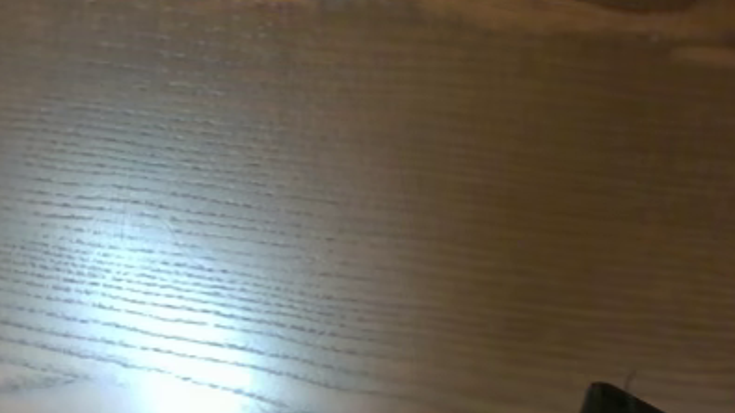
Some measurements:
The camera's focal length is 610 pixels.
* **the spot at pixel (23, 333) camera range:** 0.257 meters
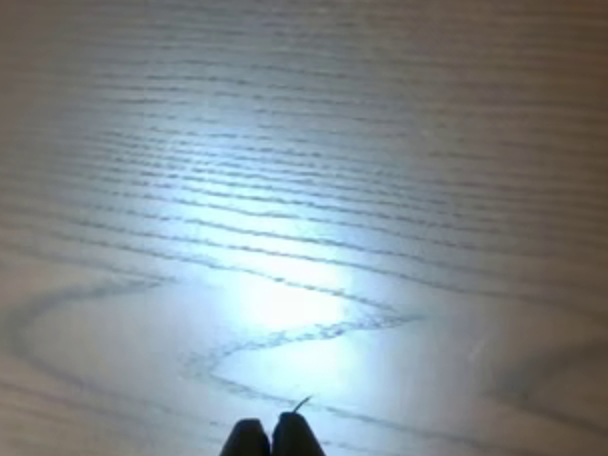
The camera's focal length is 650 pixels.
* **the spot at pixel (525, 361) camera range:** 0.278 meters
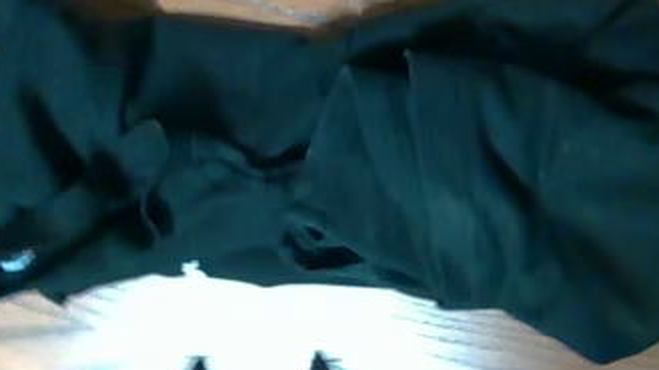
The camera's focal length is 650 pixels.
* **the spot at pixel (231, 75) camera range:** 0.342 meters
